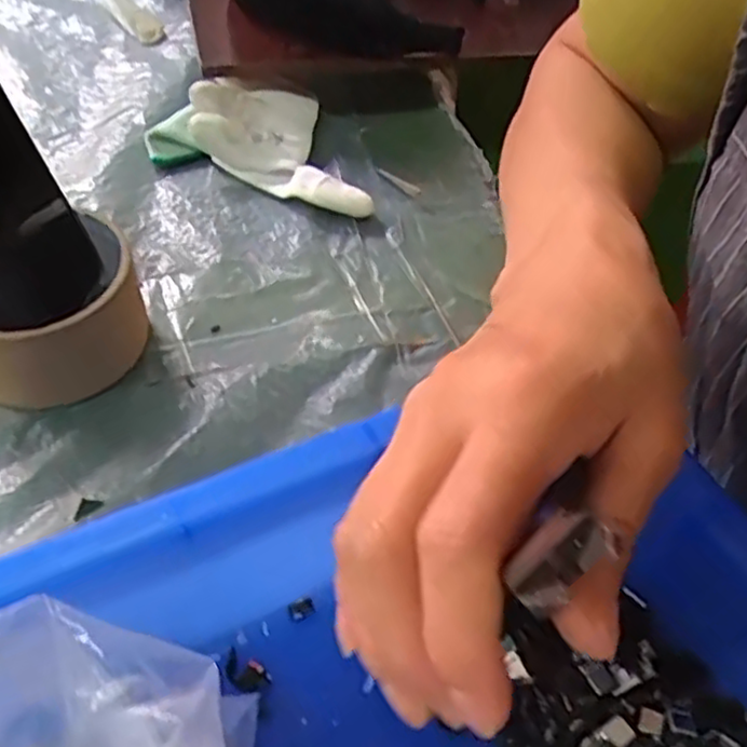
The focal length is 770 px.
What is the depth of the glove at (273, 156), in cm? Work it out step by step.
Endpoints: (144, 138), (371, 197)
Actual size ~ 13.2 cm
Apparent size = sqrt((371 - 144)**2 + (197 - 138)**2) = 235 px
Depth = focal length * actual size / apparent size = 770 * 13.2 / 235 = 43.3 cm
